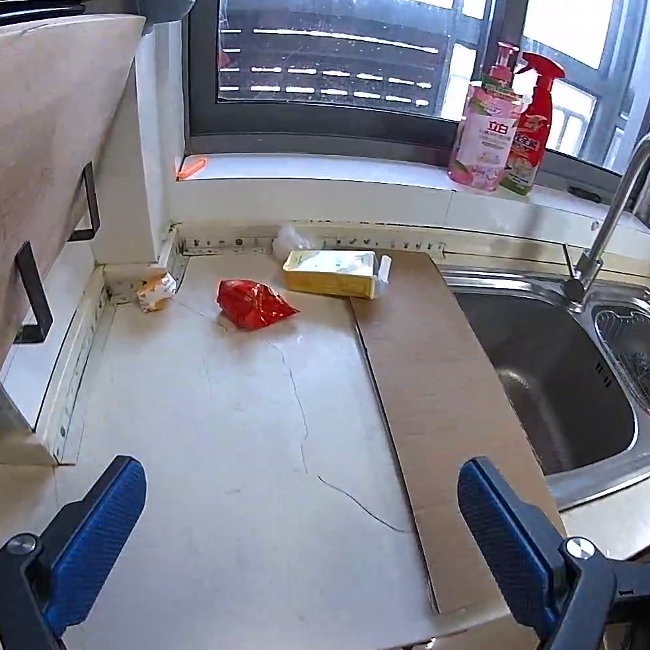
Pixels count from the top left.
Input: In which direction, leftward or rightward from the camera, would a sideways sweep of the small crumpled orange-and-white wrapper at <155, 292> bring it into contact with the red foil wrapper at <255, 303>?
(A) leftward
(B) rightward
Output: B
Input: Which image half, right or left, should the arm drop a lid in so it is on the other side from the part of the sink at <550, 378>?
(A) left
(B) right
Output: A
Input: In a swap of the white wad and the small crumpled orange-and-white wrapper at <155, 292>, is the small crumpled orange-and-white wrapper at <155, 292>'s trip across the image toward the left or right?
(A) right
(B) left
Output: A
